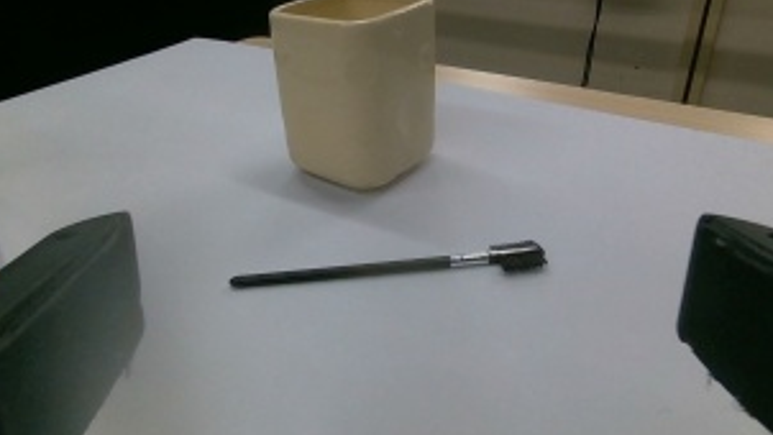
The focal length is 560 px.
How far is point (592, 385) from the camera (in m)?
0.218
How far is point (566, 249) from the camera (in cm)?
29.3
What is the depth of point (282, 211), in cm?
34.5
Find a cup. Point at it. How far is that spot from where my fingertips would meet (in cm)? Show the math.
Where the fingertips would meet: pixel (401, 236), depth ≈ 11.2 cm
Cup: pixel (351, 34), depth ≈ 29.9 cm
Ahead = object depth − fingertip depth = 29.9 − 11.2 = 18.7 cm
Right of the fingertips ≈ -1.1 cm
Down from the fingertips ≈ -9.5 cm
Distance = √(ahead² + right² + down²) = √(18.7² + (-1.1)² + (-9.5)²) = 21.0 cm
